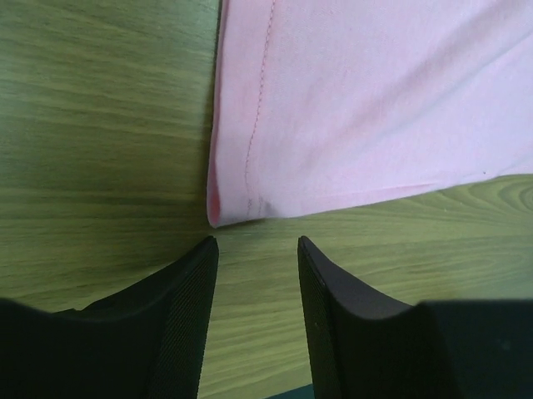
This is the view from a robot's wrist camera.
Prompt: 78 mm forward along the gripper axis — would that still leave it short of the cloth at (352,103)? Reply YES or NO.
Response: NO.

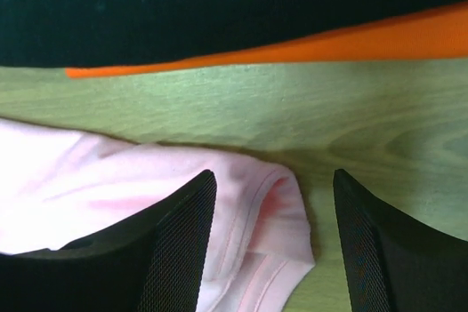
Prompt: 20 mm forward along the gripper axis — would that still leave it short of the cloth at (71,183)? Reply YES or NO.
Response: YES.

